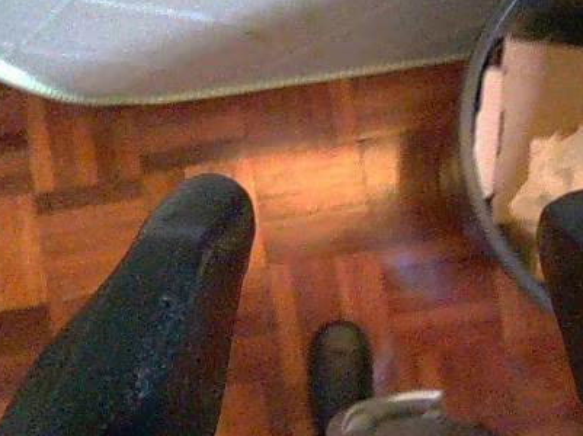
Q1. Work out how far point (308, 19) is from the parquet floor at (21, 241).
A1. Just about 41 centimetres.

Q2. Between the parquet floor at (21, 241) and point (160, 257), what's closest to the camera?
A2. Point (160, 257), it seems.

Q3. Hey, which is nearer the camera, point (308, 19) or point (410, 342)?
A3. Point (308, 19), I think.

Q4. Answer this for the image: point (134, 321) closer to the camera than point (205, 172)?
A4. yes

